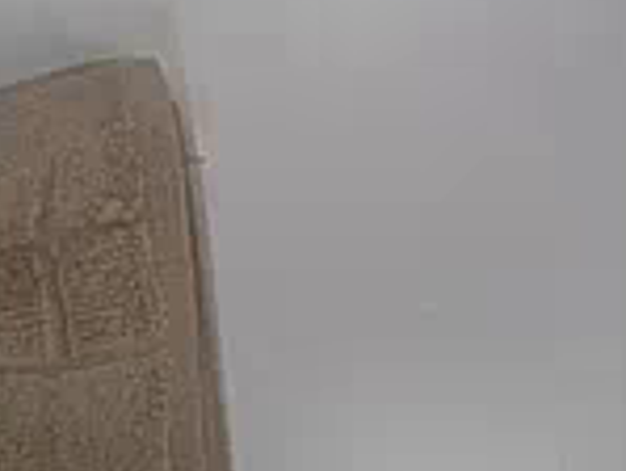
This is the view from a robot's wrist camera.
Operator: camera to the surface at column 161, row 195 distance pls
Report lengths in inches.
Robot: 9.1 in.
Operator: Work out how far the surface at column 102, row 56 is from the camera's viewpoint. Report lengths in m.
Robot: 0.232 m.
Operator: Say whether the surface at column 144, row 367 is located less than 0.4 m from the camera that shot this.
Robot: Yep.
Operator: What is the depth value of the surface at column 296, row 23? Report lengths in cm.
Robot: 25.9 cm.
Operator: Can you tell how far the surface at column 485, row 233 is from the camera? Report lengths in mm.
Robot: 295 mm.
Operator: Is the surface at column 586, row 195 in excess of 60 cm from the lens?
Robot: Nope.
